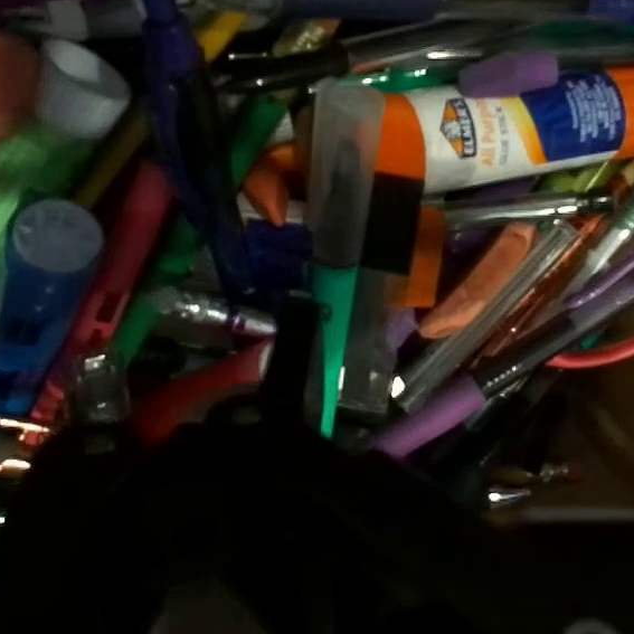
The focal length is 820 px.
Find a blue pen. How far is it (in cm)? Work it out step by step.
Position in the image: (182, 104)
Endpoints: (157, 139), (223, 120)
Size in pixels = sqrt((223 - 157)^2 + (139 - 120)^2) = 69 px
Physical size ≈ 1.4 cm
Distance = focal length * physical size / size in pixels = 820 * 1.4 / 69 = 16.6 cm
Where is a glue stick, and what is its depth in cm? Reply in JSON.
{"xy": [485, 140], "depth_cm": 20.3}
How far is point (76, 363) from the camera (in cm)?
18.5
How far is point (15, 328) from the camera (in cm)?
16.8
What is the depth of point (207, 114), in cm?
16.4
